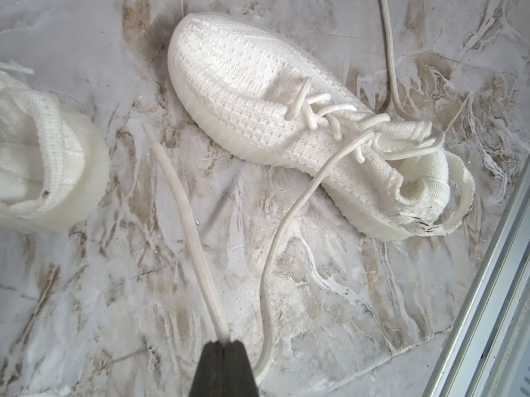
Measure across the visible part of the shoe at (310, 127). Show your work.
Real size ≈ 22.7 cm
Edges: (169, 46), (463, 216)
Size in pixels = √((463 - 169)² + (216 - 46)²) = 340 px
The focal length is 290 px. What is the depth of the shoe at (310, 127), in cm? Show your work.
Depth = focal length · real size / size in pixels = 290 · 22.7 / 340 = 19.4 cm
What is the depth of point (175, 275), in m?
0.215
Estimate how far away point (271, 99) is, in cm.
20.5
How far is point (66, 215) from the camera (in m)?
0.164
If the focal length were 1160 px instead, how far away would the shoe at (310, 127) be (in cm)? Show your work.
Depth = focal length · real size / size in pixels = 1160 · 22.7 / 340 = 77.4 cm
